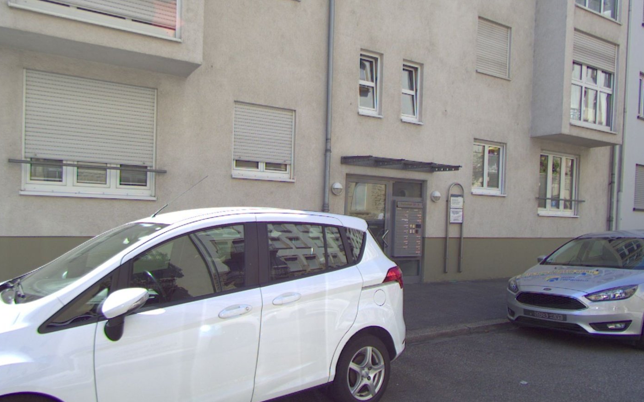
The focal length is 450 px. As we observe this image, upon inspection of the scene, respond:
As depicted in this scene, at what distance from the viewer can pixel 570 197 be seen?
1316cm

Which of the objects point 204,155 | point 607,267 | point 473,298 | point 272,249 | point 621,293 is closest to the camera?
point 272,249

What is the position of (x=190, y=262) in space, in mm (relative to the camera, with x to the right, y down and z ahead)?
(-1196, 535, 4007)

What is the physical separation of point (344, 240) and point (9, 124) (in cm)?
513

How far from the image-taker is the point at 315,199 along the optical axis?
8659mm

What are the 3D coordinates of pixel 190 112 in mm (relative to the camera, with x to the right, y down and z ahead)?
(-2172, -1397, 7321)

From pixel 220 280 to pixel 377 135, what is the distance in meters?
6.59

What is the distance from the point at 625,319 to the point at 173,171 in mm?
6455

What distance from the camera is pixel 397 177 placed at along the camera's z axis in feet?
32.6

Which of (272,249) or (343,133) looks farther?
(343,133)

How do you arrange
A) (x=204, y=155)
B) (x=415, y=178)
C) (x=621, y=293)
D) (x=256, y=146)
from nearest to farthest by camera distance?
(x=621, y=293)
(x=204, y=155)
(x=256, y=146)
(x=415, y=178)

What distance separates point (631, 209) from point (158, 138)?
1514 centimetres

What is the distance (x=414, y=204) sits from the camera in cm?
1011

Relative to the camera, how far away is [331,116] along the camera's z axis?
8877 millimetres

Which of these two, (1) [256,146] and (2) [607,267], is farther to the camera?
(1) [256,146]

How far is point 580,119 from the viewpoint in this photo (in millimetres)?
12314

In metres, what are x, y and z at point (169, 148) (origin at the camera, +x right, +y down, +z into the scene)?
(-2.45, -0.82, 7.15)

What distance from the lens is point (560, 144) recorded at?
13.1m

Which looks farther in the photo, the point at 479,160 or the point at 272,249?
the point at 479,160

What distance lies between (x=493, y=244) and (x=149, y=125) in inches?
339

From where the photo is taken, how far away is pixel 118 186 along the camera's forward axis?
22.2 ft

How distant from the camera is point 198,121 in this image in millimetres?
7385

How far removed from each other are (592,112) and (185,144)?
10834 mm
